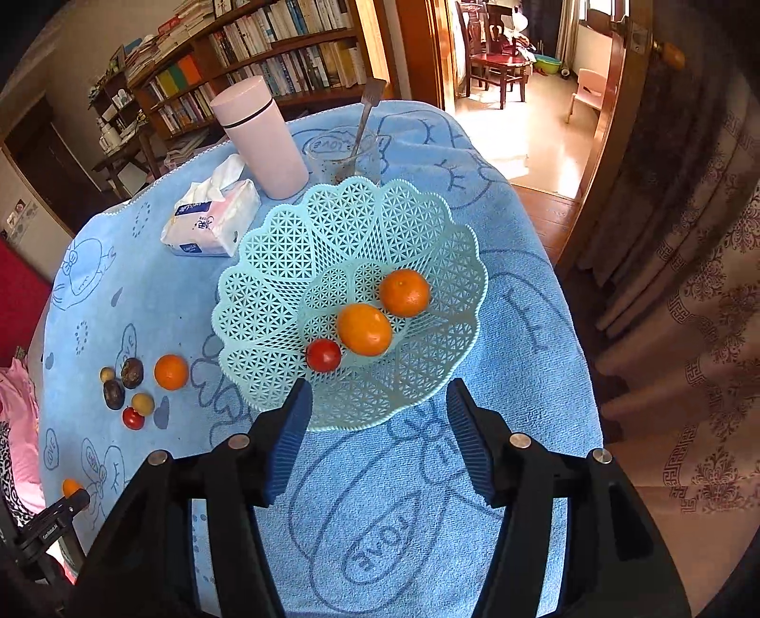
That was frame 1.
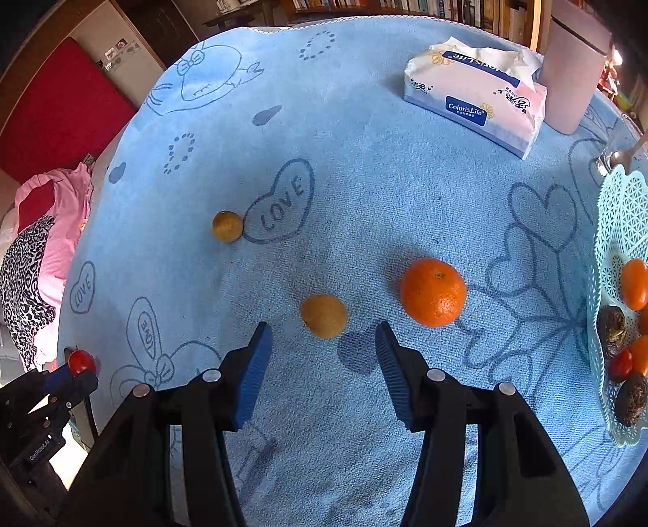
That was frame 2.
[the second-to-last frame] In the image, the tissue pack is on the left.
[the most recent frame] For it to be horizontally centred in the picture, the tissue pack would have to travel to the left.
